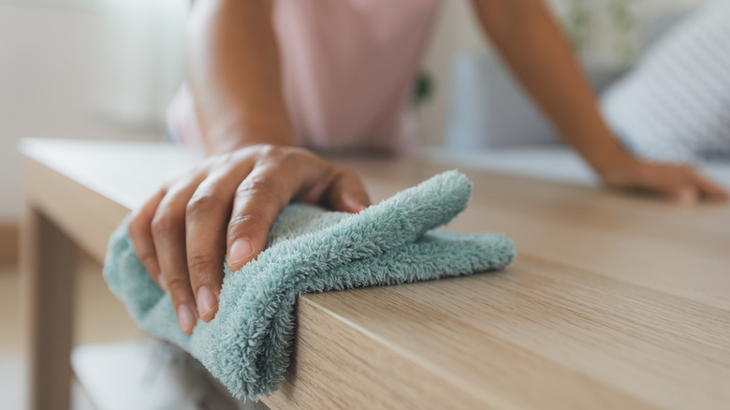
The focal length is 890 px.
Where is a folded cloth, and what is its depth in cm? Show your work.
Pixel: (309, 270)
Edges: (140, 326), (503, 236)
Span in the image = √((503 − 140)² + (326 − 236)²) = 374 px
True span ≈ 20.0 cm
Distance from the camera = focal length × true span ÷ span in the image = 890 × 20.0 ÷ 374 = 47.6 cm
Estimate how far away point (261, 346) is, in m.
0.452
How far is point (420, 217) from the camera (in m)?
0.494
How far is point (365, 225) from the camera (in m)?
0.474
